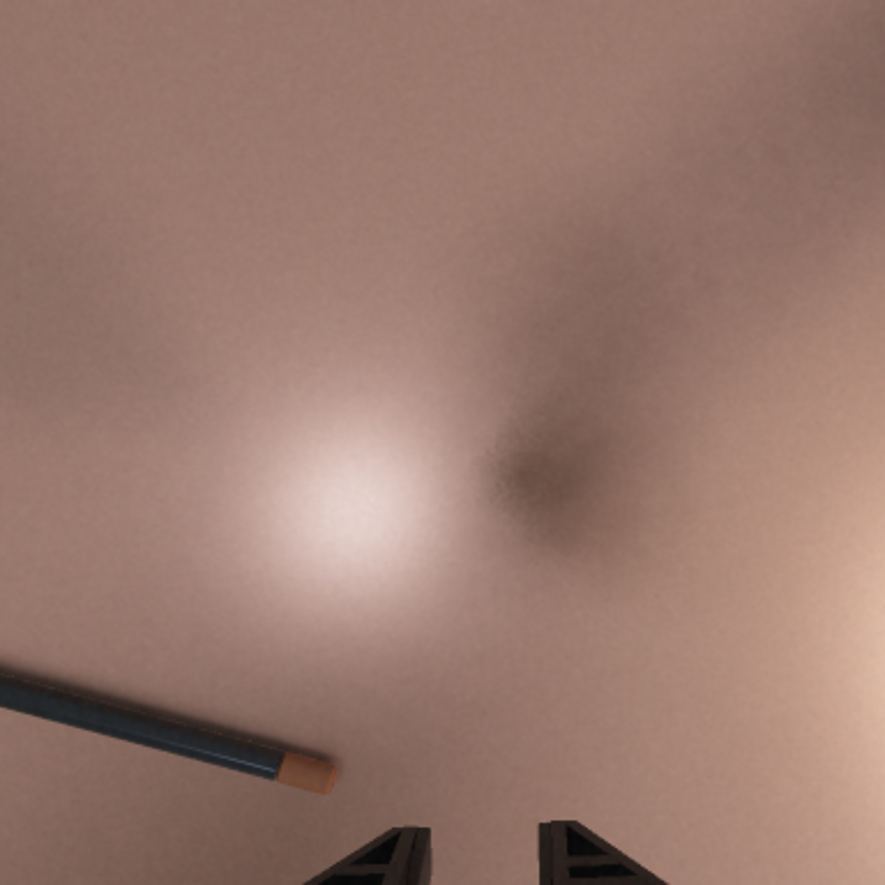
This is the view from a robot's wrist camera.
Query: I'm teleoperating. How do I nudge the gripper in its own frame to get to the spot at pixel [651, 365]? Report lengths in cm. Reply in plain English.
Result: 3.4 cm right, 6.4 cm up and 9.3 cm forward, relative to the hand.
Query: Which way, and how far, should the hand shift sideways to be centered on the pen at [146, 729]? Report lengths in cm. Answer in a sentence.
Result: It's 8.7 cm left.
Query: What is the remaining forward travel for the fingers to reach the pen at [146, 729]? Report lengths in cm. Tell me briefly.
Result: Something like 9.0 cm.
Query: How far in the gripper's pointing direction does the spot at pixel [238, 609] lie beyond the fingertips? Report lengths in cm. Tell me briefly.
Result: Around 9.6 cm to go.
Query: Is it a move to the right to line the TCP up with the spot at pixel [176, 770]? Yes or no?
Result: No
